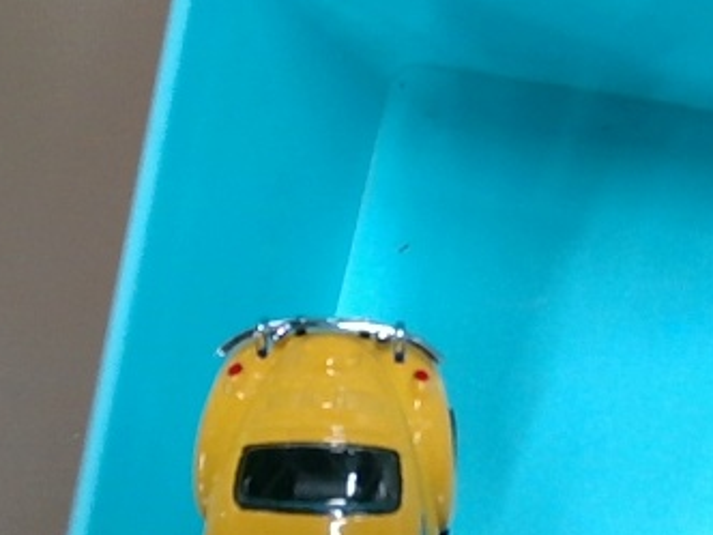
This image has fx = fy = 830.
Of the point at (x=149, y=183) and the point at (x=267, y=246), the one nearer the lens is the point at (x=149, y=183).
The distance from the camera to the point at (x=565, y=205) is 25.3cm.
The distance between the lens and the point at (x=299, y=145) is 23.3cm.
When the point at (x=183, y=177) and the point at (x=318, y=162) are compared by distance to the camera, the closer is the point at (x=183, y=177).
